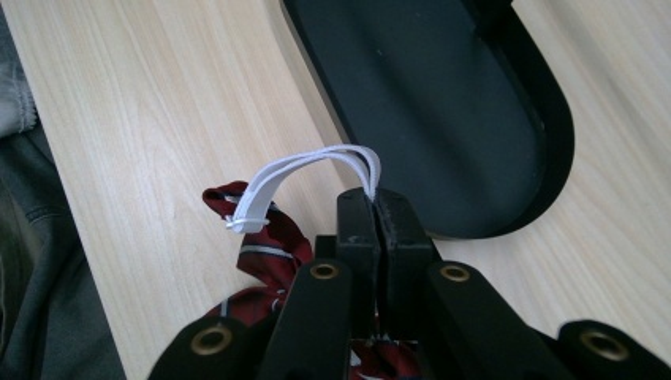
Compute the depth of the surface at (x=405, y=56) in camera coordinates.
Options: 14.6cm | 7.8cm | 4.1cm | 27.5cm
27.5cm
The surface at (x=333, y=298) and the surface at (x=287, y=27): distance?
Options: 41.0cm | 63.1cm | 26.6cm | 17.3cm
26.6cm
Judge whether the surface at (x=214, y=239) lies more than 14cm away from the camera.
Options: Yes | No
Yes
